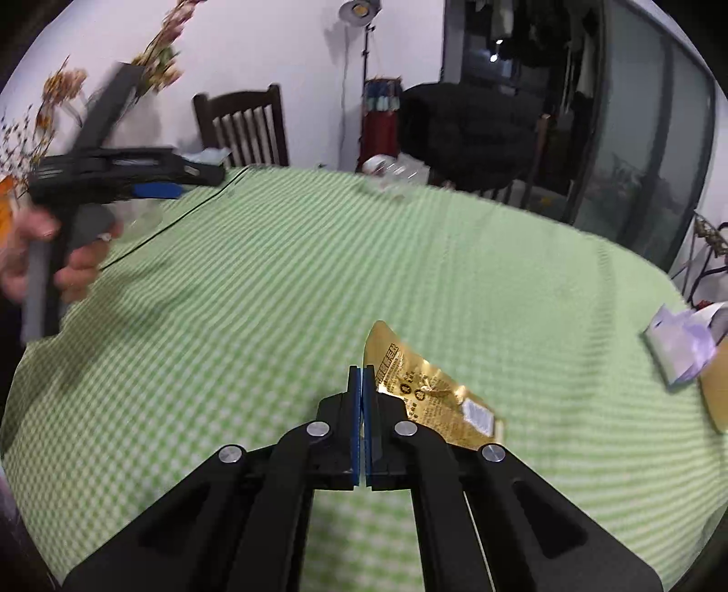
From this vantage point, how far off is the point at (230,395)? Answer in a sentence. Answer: Relative to the camera, the point at (230,395) sits at a depth of 7in.
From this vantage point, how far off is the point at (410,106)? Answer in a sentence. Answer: Relative to the camera, the point at (410,106) sits at a depth of 30in.
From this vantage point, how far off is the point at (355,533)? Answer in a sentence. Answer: Relative to the camera, the point at (355,533) sits at a depth of 5in.
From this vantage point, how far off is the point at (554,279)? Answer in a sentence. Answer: Relative to the camera, the point at (554,279) sits at a depth of 12in.
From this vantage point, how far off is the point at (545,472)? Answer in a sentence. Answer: Relative to the camera, the point at (545,472) sits at a depth of 6in.
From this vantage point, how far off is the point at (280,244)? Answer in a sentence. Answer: Relative to the camera, the point at (280,244) sits at a depth of 13in.
